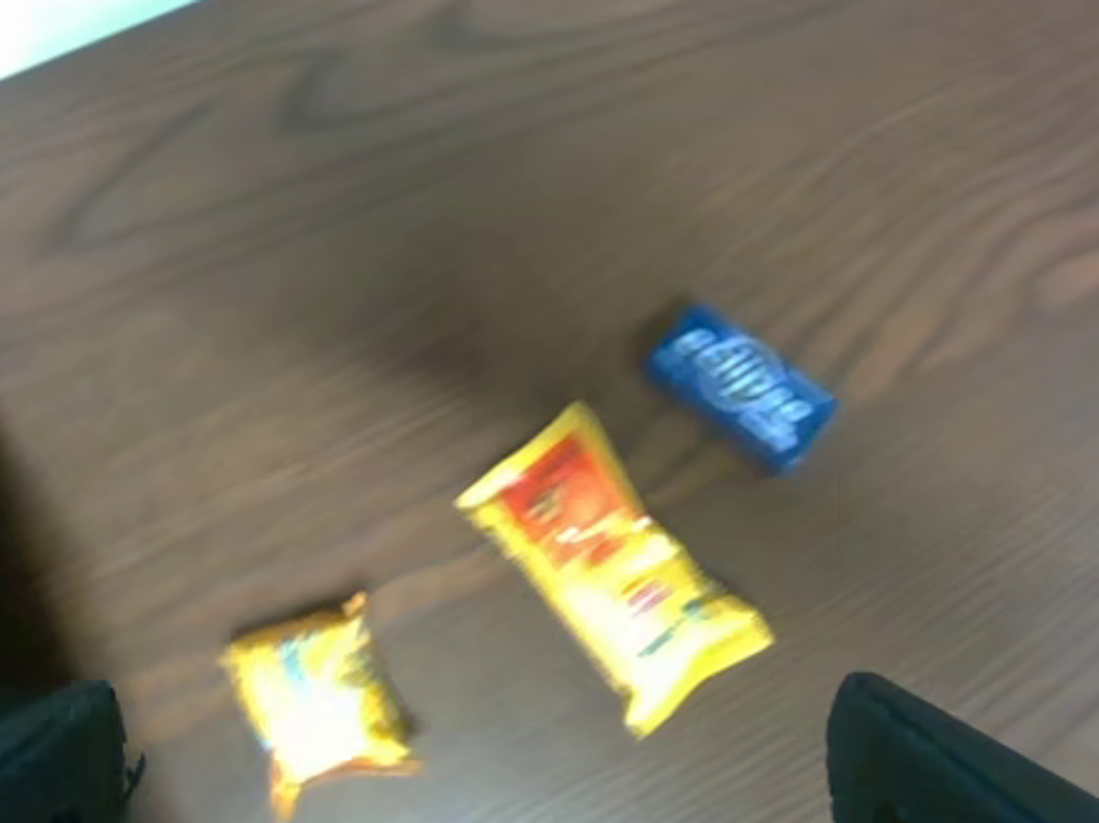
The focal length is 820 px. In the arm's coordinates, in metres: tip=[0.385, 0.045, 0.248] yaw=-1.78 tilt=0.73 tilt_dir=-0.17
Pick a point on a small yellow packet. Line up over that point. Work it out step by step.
Small yellow packet: pixel (312, 691)
Where the gripper would land: (486, 709)
Offset right in the image ≈ -0.068 m
Offset up in the image ≈ 0.007 m
Image right, in the arm's axes = (cos(yaw), sin(yaw)) = (cos(-1.78), sin(-1.78)) = (-0.208, -0.978)
Image up, in the arm's axes = (-sin(yaw), cos(yaw)) = (0.978, -0.208)
Move = offset right * image right + offset up * image up = -0.068 * (-0.208, -0.978) + 0.007 * (0.978, -0.208) = (0.021, 0.065) m
Target = tip + move = (0.385, 0.045) + (0.021, 0.065) = (0.406, 0.110) m
Length of the move = sqrt(0.021^2 + 0.065^2) = 0.068 m
Lined up before the move (within 0.02 m)? 0.068 >= 0.02, so no
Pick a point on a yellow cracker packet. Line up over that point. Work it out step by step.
Yellow cracker packet: pixel (663, 626)
Where the gripper would land: (486, 709)
Offset right in the image ≈ 0.071 m
Offset up in the image ≈ 0.032 m
Image right, in the arm's axes = (cos(yaw), sin(yaw)) = (cos(-1.78), sin(-1.78)) = (-0.208, -0.978)
Image up, in the arm's axes = (-sin(yaw), cos(yaw)) = (0.978, -0.208)
Move = offset right * image right + offset up * image up = 0.071 * (-0.208, -0.978) + 0.032 * (0.978, -0.208) = (0.017, -0.076) m
Target = tip + move = (0.385, 0.045) + (0.017, -0.076) = (0.402, -0.031) m
Length of the move = sqrt(0.017^2 + (-0.076)^2) = 0.078 m
Lined up before the move (within 0.02 m)? 0.078 >= 0.02, so no
